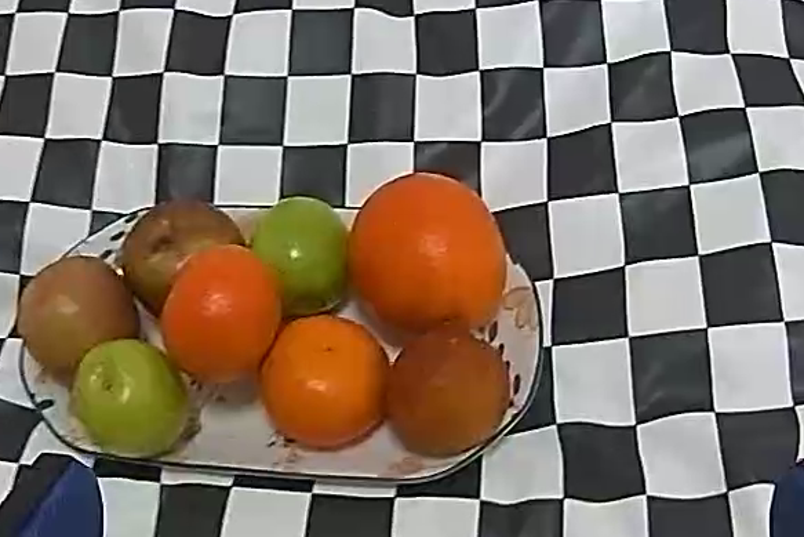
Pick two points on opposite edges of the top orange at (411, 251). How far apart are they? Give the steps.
Real span ~ 7.5 cm
Edge pixels: (348, 251), (505, 251)
Span in the image = 505 - 348 = 157 px
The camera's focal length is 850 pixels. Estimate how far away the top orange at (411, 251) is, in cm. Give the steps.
Depth = focal length * real span / span in the image = 850 * 7.5 / 157 = 40.6 cm
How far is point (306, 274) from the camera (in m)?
0.416
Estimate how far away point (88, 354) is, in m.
0.362
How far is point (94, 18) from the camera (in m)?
0.507
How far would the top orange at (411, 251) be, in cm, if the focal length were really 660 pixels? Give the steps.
Depth = focal length * real span / span in the image = 660 * 7.5 / 157 = 31.5 cm
